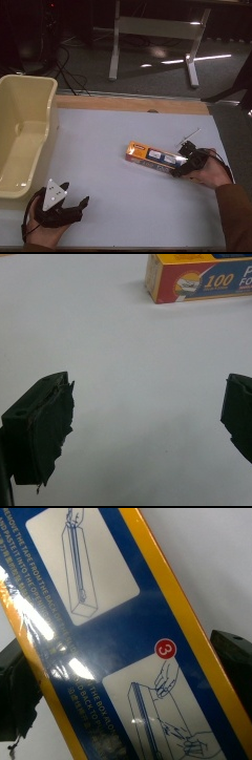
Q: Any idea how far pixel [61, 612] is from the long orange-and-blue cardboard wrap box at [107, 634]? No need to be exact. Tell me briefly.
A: Straight line: 17 millimetres.
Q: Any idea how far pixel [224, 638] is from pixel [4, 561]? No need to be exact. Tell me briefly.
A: Straight line: 85 millimetres.
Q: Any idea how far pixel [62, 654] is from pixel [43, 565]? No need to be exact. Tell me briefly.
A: Straight line: 30 millimetres.
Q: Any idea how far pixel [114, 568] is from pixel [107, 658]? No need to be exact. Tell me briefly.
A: Straight line: 29 millimetres.
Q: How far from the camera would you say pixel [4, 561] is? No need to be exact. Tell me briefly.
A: Roughly 72 millimetres.
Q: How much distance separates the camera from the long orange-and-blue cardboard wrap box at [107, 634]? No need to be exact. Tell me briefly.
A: Looks like 73 millimetres.
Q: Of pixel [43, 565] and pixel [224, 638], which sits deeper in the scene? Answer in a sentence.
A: The more distant is pixel [224, 638].
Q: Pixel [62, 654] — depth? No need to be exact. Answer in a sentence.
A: It's about 73 millimetres away.
